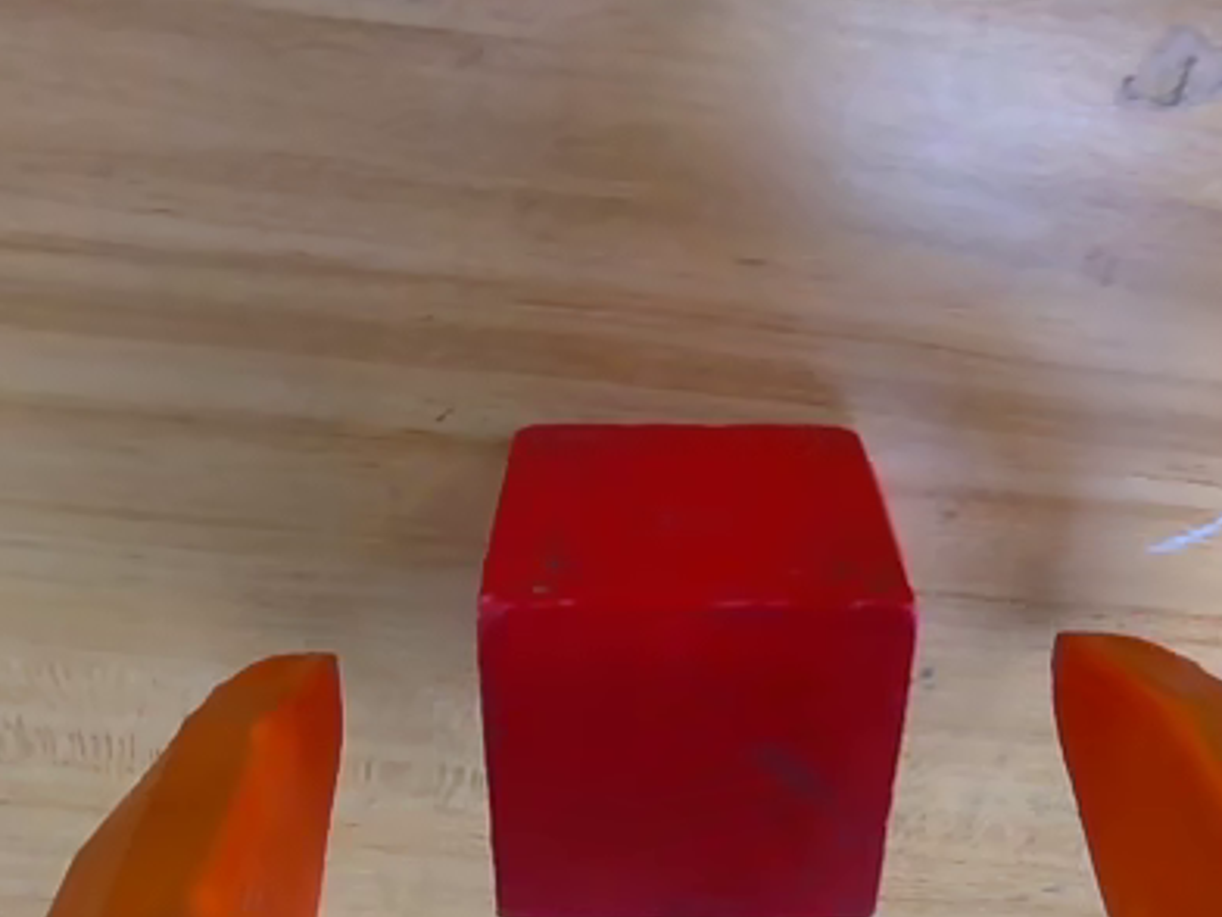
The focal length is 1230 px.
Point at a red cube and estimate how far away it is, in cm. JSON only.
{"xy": [699, 619], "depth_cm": 10.5}
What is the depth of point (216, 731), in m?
0.116
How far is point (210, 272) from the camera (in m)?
0.134
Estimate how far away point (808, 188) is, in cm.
12.9
